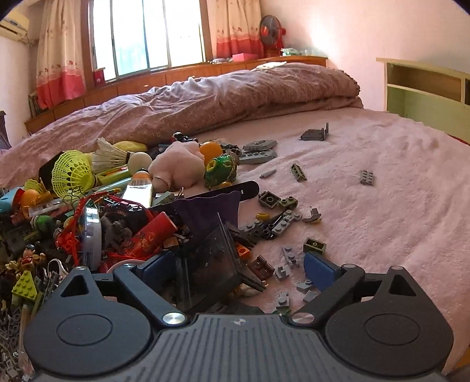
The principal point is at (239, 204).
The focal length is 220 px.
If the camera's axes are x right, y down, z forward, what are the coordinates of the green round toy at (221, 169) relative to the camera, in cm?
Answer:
(-2.2, -4.1, 25.9)
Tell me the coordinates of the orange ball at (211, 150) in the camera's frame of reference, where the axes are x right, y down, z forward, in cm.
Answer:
(-4.4, -8.1, 32.8)
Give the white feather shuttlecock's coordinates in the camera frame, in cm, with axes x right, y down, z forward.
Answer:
(-22.8, -8.0, 32.5)
